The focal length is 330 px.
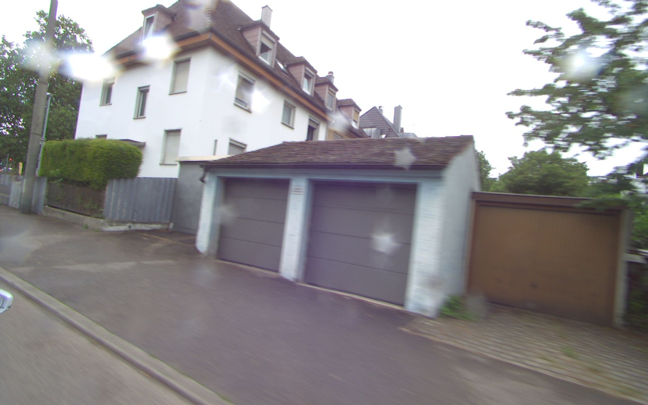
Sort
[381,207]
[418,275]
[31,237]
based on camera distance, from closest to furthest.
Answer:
[418,275]
[381,207]
[31,237]

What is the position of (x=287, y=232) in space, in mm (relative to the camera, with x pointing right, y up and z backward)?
(-832, -427, -7187)

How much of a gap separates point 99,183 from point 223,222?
384 centimetres

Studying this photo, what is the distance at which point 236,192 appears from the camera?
849cm

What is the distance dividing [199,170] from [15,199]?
791 cm

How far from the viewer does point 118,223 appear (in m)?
9.41

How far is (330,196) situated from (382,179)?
1.31 m

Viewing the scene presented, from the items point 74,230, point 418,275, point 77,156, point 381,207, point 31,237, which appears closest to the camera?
point 418,275

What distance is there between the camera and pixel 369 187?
6614 mm

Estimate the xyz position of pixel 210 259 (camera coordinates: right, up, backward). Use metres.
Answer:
(-2.91, -1.16, -8.41)

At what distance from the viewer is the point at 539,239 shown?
7.57 m

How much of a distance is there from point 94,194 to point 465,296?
1045cm

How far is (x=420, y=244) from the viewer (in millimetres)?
5736

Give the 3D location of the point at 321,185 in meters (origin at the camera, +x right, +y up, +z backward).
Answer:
(-0.08, 0.54, -7.22)

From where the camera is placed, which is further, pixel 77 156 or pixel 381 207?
pixel 77 156

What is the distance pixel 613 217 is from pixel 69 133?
38.4m

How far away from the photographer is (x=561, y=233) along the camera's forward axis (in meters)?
7.38

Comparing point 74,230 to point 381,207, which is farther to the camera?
point 74,230

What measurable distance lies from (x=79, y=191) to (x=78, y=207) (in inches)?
18.2

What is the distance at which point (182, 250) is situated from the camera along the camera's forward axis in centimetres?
826

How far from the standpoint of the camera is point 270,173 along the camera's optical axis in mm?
7517

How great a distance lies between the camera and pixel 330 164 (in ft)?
21.6

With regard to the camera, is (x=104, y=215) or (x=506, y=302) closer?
(x=506, y=302)
